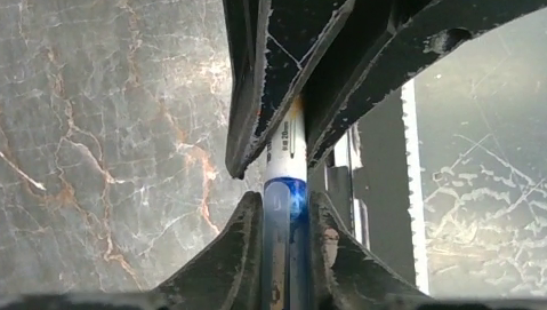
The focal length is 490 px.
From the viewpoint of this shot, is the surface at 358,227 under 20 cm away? Nope.
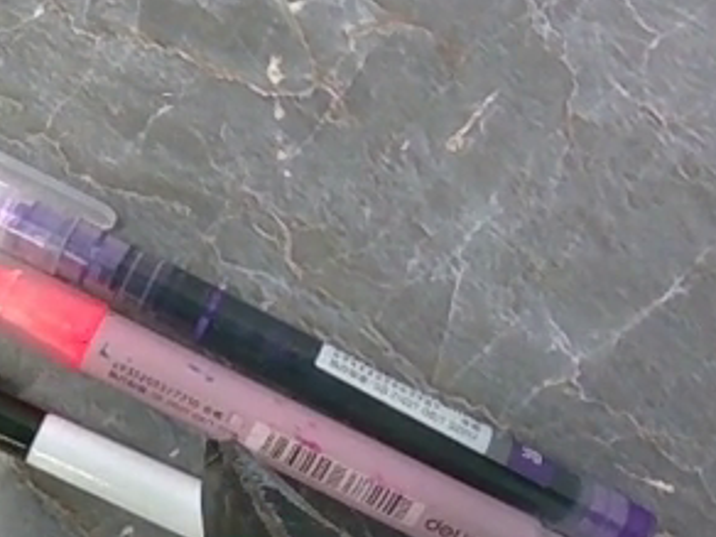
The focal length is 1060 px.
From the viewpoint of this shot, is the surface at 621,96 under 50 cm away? Yep.
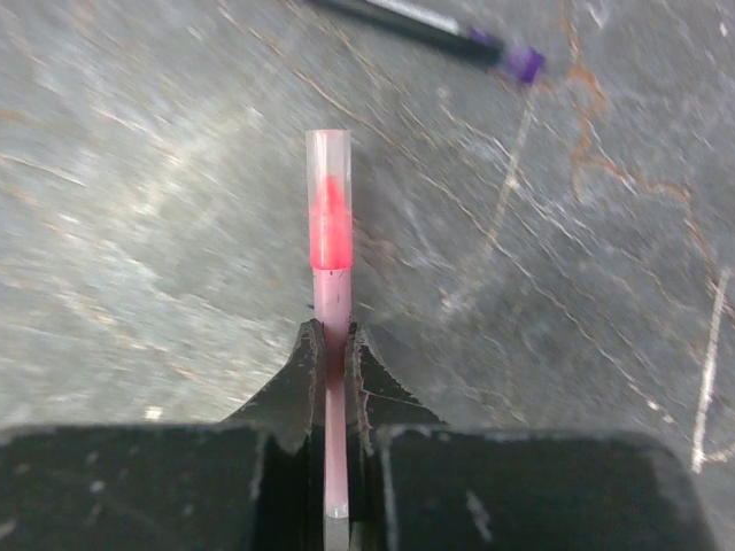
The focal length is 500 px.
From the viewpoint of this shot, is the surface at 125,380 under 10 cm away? Nope.
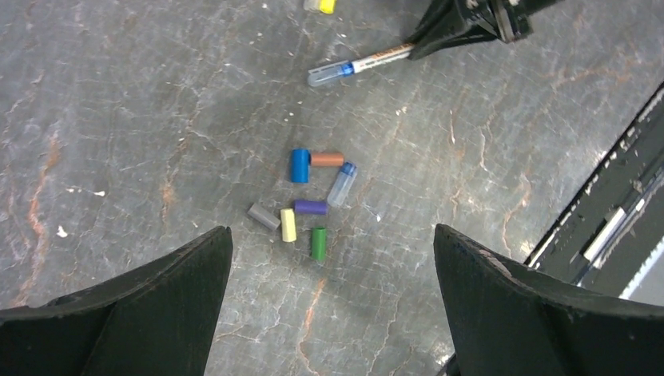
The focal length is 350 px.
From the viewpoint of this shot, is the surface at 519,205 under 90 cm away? Yep.
